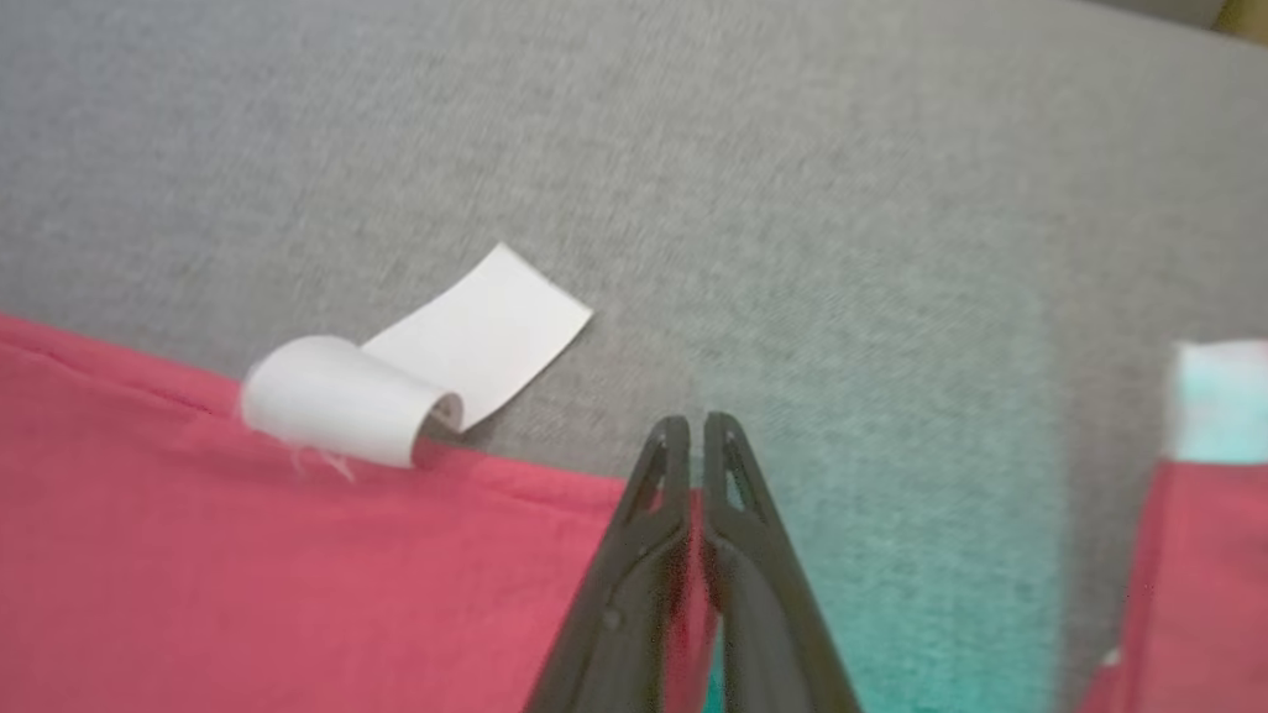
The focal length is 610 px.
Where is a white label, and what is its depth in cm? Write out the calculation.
Location: (415, 381)
Endpoints: (277, 436), (575, 299)
Apparent size = sqrt((575 - 277)**2 + (436 - 299)**2) = 328 px
True size ~ 5.5 cm
Distance from the camera = focal length * true size / apparent size = 610 * 5.5 / 328 = 10.2 cm
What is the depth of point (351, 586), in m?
0.09
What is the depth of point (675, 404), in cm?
11.1
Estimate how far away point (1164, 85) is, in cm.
15.9
